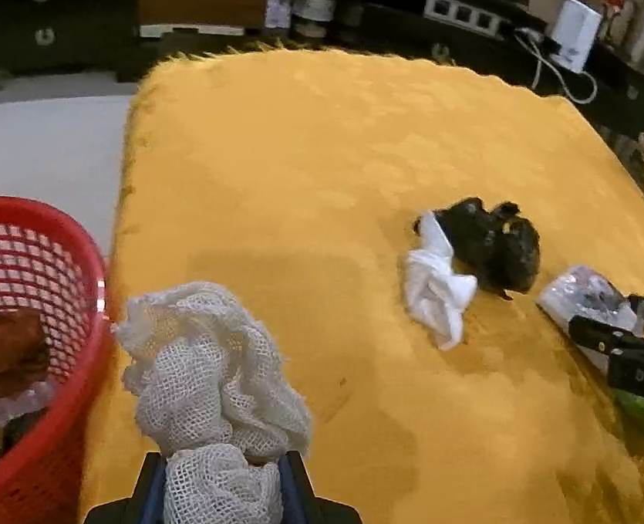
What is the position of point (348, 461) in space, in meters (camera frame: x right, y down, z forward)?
(0.014, 0.087, 0.199)

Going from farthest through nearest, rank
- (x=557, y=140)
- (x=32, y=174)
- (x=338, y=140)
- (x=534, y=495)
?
(x=32, y=174), (x=557, y=140), (x=338, y=140), (x=534, y=495)

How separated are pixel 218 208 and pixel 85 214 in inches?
25.73

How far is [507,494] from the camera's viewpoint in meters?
0.206

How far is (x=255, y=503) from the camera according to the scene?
0.093m

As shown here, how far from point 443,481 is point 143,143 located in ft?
0.998

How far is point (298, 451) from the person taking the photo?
0.391ft

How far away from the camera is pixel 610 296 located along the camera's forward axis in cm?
28.8

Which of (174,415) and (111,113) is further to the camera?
(111,113)

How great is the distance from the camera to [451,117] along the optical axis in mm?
502

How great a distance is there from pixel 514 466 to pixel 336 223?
18.4 centimetres

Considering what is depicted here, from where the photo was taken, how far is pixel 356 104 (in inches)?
18.12

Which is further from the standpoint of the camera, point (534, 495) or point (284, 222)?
point (284, 222)

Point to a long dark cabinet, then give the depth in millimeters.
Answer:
(217,5), 1191 millimeters

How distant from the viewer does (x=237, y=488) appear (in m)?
0.093

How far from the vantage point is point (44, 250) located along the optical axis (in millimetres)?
252

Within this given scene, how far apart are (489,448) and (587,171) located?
0.446 m

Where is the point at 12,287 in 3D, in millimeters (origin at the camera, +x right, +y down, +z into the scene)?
(-208, 10, 275)
